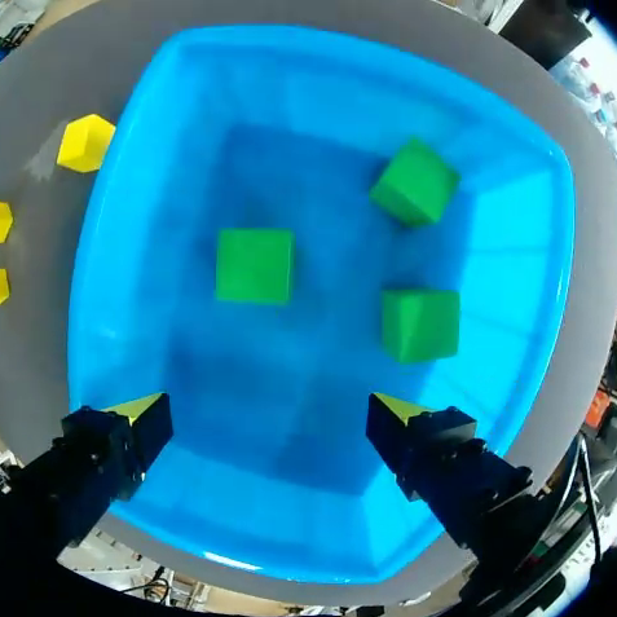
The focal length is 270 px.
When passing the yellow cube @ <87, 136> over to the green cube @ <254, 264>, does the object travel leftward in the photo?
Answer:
no
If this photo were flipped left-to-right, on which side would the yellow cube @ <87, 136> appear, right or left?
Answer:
right
